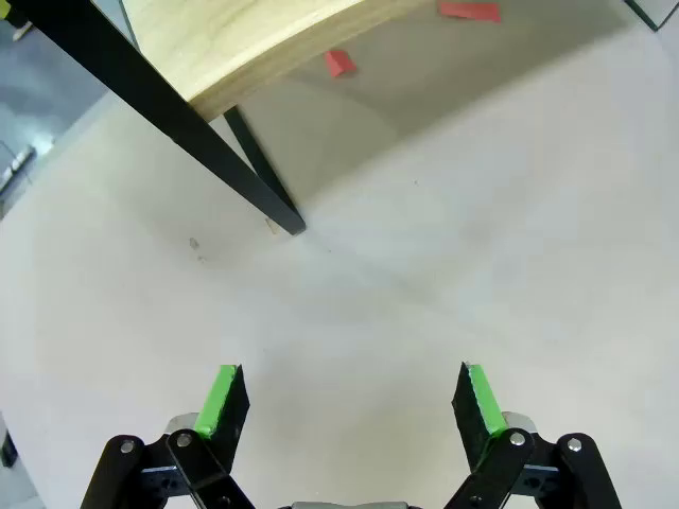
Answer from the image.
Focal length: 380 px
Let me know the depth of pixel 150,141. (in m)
0.278 m or so.
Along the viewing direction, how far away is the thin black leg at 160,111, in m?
Depth: 0.088 m.
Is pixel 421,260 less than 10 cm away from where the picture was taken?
No.
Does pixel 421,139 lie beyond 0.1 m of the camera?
Yes.
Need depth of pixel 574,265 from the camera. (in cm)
I'd estimate 22.7 cm.
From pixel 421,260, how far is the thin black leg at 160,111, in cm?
18.5 cm
